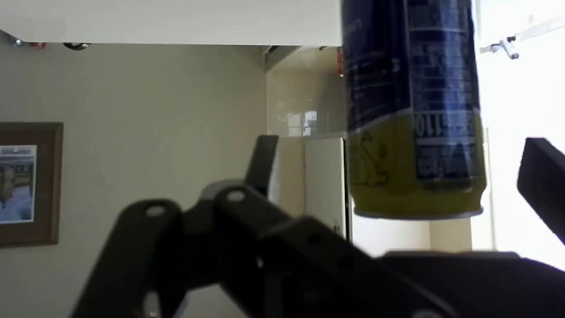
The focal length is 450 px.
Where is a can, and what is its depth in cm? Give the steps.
Pixel: (411, 52)
Endpoints: (342, 52), (474, 46)
Size in pixels = sqrt((474 - 342)^2 + (52 - 46)^2) = 132 px
Actual size: about 5.3 cm
Depth = focal length * actual size / size in pixels = 450 * 5.3 / 132 = 18.1 cm
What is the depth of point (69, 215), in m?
2.257
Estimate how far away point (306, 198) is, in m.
2.536
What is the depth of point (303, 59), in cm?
242.3
